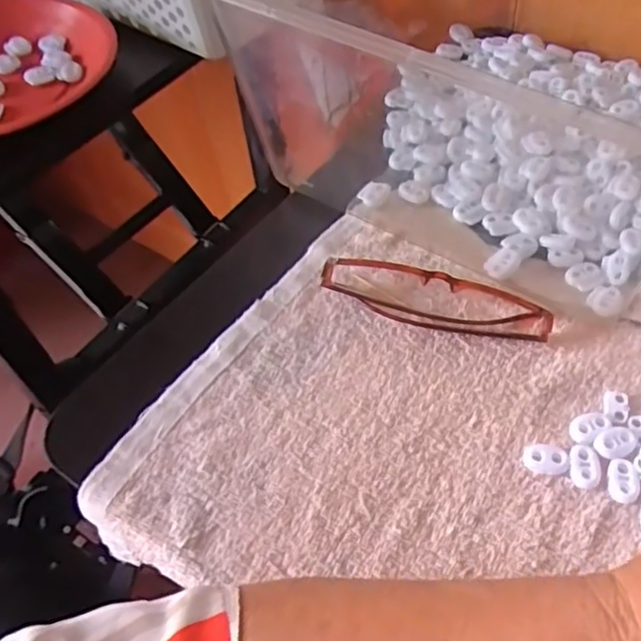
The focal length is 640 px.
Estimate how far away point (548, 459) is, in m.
0.322
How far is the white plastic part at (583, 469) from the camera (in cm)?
32.2
